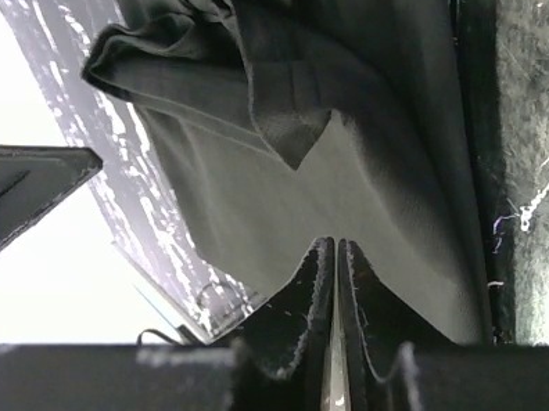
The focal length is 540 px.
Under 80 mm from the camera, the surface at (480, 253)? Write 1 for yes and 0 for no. 0
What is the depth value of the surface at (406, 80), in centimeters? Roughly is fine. ~17 cm
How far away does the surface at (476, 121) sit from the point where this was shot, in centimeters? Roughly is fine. ~16 cm
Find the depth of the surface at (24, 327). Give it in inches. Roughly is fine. ~34 in
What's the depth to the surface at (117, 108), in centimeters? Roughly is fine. ~46 cm
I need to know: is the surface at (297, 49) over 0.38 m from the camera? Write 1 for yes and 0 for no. 0
